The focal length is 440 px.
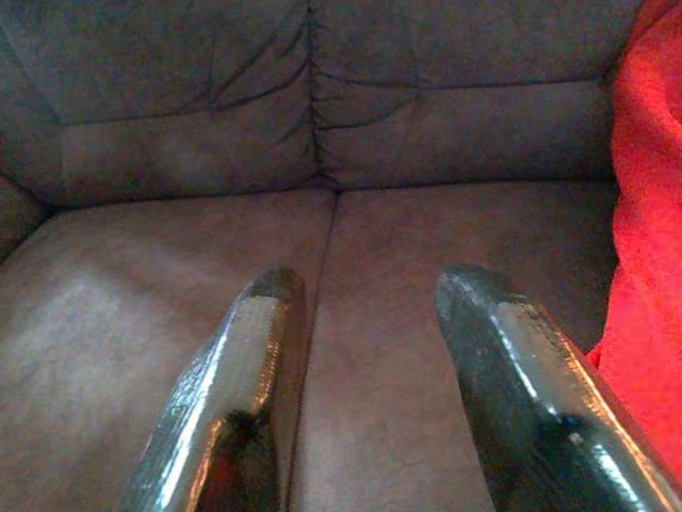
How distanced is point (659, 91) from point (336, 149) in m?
0.36

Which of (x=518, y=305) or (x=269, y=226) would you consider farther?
(x=269, y=226)

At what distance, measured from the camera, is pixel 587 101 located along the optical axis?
1.655 feet

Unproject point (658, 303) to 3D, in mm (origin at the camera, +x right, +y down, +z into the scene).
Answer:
(214, 32, 294)

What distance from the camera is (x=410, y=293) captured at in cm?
43.5

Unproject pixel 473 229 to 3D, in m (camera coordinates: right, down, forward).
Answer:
(0.146, -0.030, 0.490)

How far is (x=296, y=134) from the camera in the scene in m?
0.59

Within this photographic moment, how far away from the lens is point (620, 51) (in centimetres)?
48.1

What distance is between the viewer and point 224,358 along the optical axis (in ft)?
0.20

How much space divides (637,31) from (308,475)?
54.4cm

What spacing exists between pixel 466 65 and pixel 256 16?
260mm

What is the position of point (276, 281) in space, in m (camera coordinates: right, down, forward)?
(-0.013, 0.005, 0.081)

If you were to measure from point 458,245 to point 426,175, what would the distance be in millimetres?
140

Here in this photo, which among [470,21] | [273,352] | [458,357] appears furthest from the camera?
[470,21]

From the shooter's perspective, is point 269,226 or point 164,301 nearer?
point 164,301

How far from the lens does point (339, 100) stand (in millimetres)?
560

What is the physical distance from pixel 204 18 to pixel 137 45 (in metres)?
0.09

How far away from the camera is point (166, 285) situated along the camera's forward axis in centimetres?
48.6

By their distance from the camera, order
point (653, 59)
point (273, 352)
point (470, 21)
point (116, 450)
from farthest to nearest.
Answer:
1. point (470, 21)
2. point (653, 59)
3. point (116, 450)
4. point (273, 352)

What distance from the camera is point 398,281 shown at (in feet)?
1.48

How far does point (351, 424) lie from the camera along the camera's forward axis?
1.166ft

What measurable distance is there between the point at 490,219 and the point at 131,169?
0.49m
